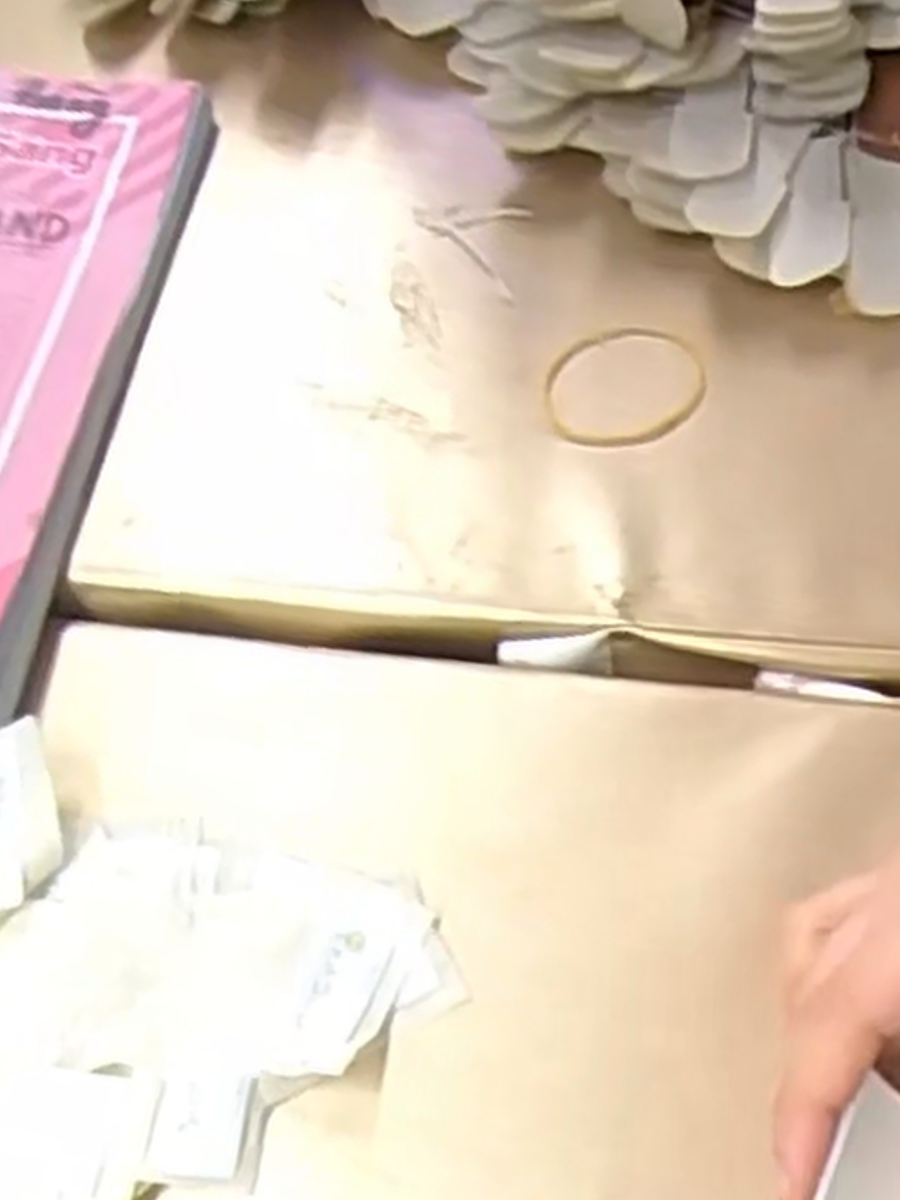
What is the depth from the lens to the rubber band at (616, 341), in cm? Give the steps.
Opposite edges: (542, 388), (707, 388)
True size across the line of sight ≈ 5.2 cm
Size in the image = 707 - 542 = 165 px
Focal length ≈ 1390 px
Distance from the camera = focal length * true size / size in the image = 1390 * 5.2 / 165 = 43.8 cm
